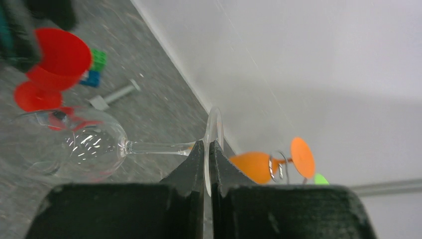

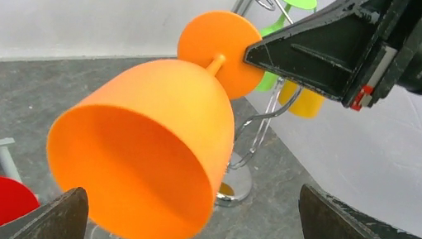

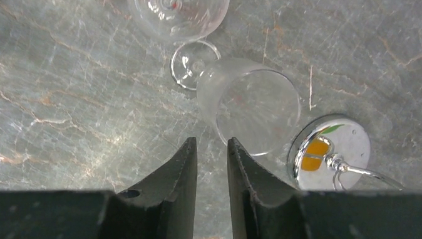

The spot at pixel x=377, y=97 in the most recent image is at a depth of 43.5 centimetres.
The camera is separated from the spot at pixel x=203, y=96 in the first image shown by 77.6 centimetres.
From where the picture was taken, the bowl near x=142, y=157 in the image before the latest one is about 18.3 centimetres away.
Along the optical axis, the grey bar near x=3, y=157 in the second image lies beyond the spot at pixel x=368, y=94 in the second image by 24.2 centimetres.
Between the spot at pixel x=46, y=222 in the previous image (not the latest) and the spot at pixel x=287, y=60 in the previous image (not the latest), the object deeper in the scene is the spot at pixel x=287, y=60 in the previous image (not the latest).
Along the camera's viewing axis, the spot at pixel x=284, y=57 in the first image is 60.2 centimetres out.
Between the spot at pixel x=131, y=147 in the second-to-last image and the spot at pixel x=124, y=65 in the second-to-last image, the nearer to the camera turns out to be the spot at pixel x=131, y=147 in the second-to-last image.
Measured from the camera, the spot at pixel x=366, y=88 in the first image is 55.2 centimetres away.
